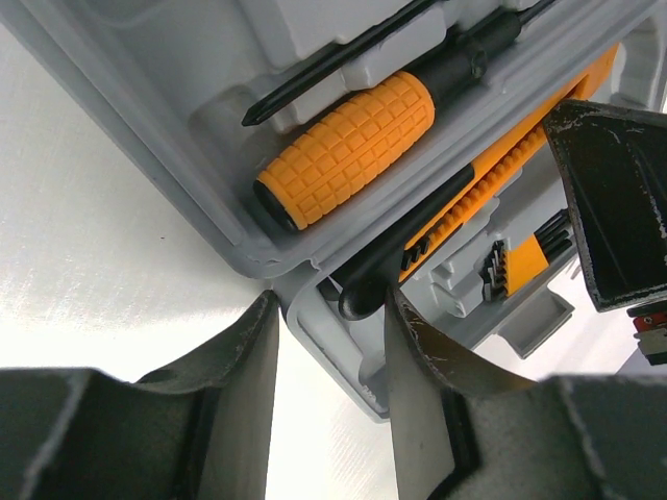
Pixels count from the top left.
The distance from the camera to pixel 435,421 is 6 centimetres.
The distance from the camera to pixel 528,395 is 4 centimetres.
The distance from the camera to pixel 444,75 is 11 centimetres.
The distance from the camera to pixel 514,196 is 19 centimetres.
